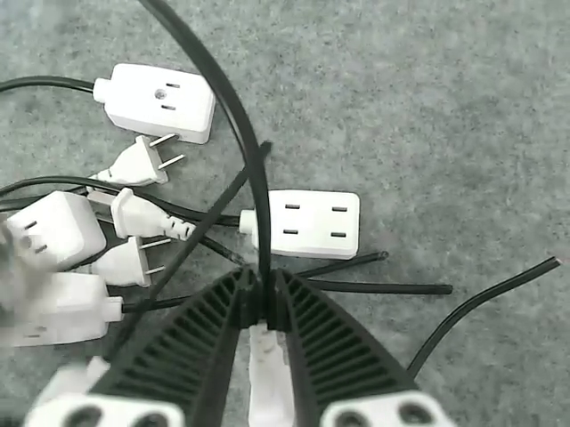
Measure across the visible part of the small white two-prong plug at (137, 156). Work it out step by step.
Actual span: about 2.4 cm
Endpoints: (136, 137), (139, 185)
Apparent span = sqrt((139 - 136)^2 + (185 - 137)^2) = 48 px
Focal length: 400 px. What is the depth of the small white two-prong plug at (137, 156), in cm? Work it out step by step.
Distance = focal length * actual span / apparent span = 400 * 2.4 / 48 = 20.0 cm
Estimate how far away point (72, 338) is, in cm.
17.8
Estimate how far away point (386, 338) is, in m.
0.194
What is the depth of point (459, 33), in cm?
22.7
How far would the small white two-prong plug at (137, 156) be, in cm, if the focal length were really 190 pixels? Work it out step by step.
Distance = focal length * actual span / apparent span = 190 * 2.4 / 48 = 9.5 cm
